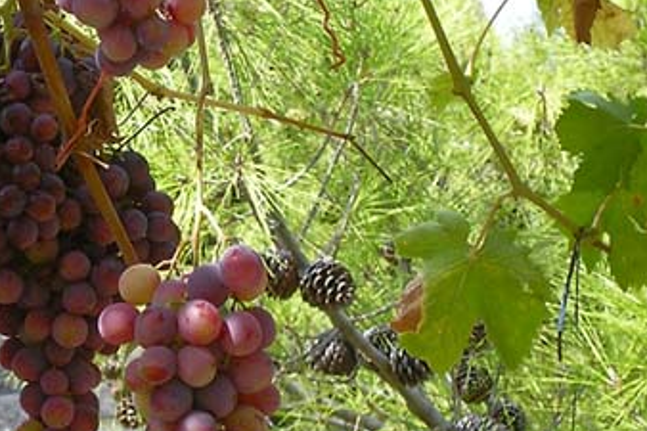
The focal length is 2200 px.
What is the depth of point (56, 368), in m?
1.170
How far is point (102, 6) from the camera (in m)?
1.007
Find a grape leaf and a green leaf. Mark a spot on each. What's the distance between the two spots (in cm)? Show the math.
Grape leaf: at (642, 190), depth ~ 113.8 cm
Green leaf: at (473, 292), depth ~ 119.0 cm
Difference in the image plane ~ 9.5 cm
Depth difference = 119.0 - 113.8 = 5.2 cm
Distance = sqrt(difference in the image plane**2 + depth difference**2) = sqrt(9.5**2 + 5.2**2) = 10.8 cm
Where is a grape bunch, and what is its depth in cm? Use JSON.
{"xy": [22, 269], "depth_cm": 116.5}
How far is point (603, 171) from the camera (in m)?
1.170
